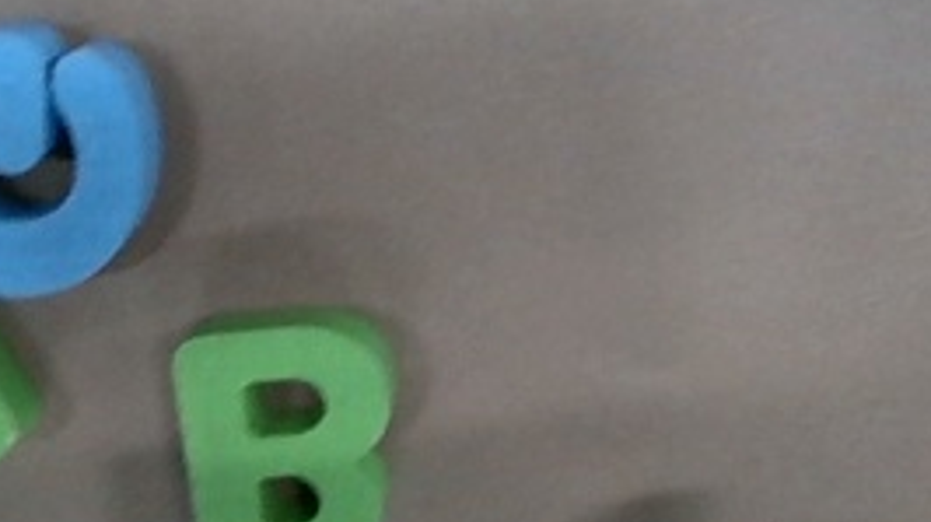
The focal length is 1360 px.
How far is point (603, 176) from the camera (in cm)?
16.3
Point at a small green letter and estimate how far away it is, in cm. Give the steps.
Position in the image: (281, 394)
Edge pixels: (186, 454), (381, 436)
Size in the image = √((381 − 186)² + (454 − 436)²) = 196 px
True size ≈ 2.3 cm
Distance = focal length × true size / size in the image = 1360 × 2.3 / 196 = 16.0 cm
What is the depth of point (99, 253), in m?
0.157
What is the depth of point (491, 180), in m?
0.163
